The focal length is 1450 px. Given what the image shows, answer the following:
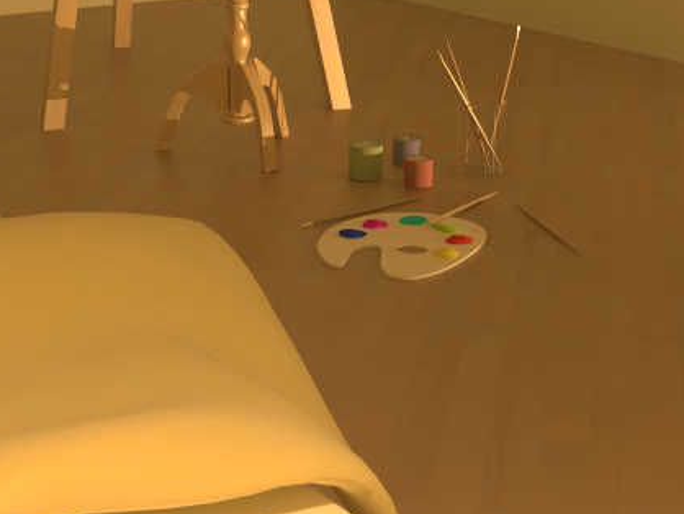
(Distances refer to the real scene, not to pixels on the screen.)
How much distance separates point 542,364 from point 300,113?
162 centimetres

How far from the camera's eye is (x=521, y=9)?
490 centimetres

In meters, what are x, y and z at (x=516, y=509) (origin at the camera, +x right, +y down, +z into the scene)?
(0.21, 0.30, 1.79)

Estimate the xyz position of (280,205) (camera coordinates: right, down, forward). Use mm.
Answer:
(-124, -105, 2934)

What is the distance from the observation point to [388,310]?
2397 millimetres

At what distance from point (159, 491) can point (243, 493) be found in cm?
5

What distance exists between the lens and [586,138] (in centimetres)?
348

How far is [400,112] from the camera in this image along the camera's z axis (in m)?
3.71

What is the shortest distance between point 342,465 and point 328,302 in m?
1.45

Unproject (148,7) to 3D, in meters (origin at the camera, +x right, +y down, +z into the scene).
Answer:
(-0.70, -0.90, 5.20)

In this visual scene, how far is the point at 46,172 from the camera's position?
3133 millimetres

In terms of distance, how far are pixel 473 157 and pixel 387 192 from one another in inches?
9.1

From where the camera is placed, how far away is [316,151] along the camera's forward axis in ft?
10.9

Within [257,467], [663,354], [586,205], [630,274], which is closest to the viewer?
[257,467]

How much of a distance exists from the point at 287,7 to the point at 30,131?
1.95 meters

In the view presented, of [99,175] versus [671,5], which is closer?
[99,175]

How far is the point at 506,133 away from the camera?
3516mm

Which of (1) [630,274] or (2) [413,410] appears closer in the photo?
(2) [413,410]

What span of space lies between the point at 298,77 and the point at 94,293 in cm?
294

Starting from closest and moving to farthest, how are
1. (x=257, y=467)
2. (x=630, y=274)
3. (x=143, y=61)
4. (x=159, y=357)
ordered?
1. (x=257, y=467)
2. (x=159, y=357)
3. (x=630, y=274)
4. (x=143, y=61)

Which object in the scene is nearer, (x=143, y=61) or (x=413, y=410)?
(x=413, y=410)

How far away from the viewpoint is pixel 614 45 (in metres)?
4.57

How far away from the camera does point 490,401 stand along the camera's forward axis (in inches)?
81.6
